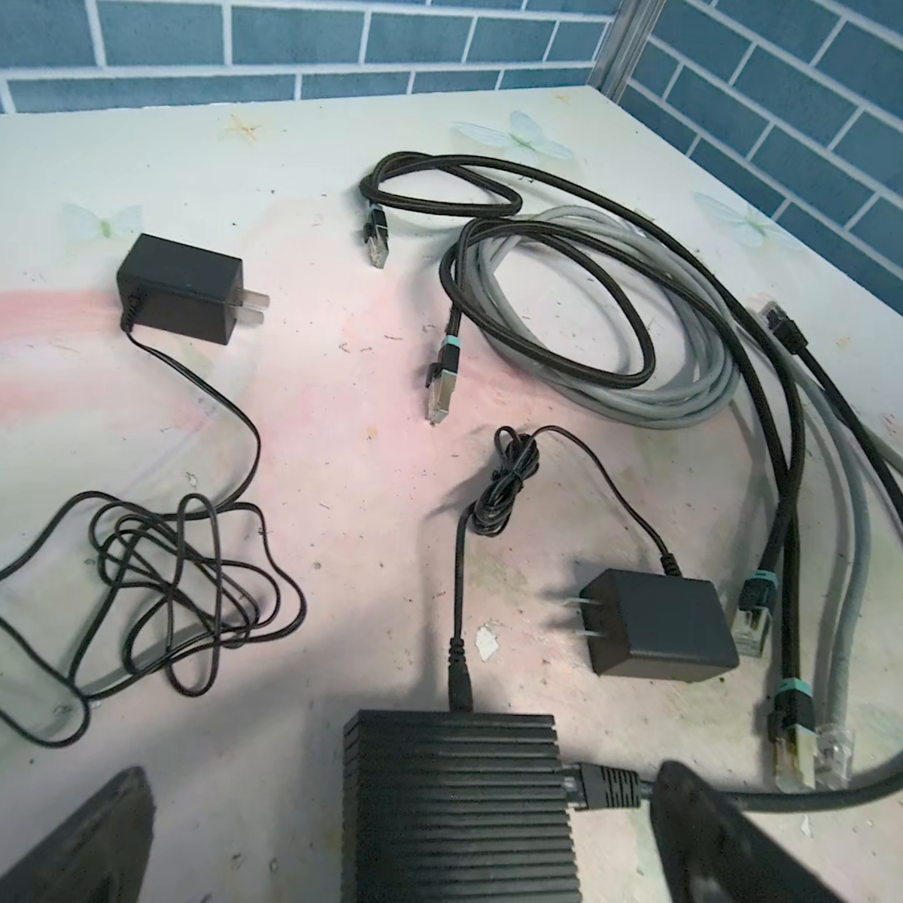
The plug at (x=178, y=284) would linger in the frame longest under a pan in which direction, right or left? left
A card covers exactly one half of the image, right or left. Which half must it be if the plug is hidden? left
